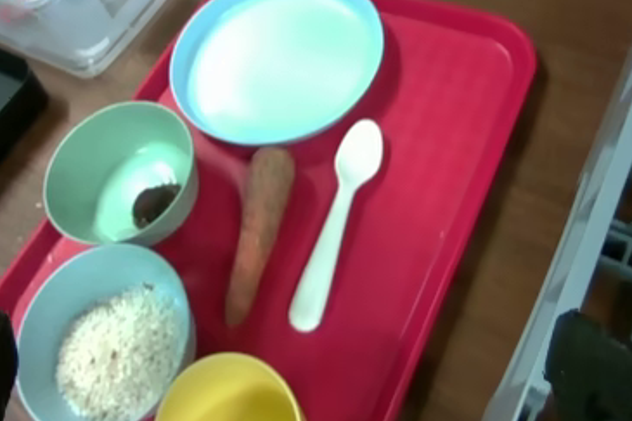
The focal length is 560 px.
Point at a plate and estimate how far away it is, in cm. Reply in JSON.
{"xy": [277, 54], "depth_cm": 49.7}
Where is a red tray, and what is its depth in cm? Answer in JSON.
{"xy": [444, 99], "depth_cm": 43.8}
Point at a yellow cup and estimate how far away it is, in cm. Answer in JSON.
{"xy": [227, 408], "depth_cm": 30.9}
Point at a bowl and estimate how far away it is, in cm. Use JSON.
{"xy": [104, 271], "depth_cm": 39.0}
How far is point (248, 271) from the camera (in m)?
0.381
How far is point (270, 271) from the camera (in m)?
0.397
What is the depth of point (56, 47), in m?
0.526
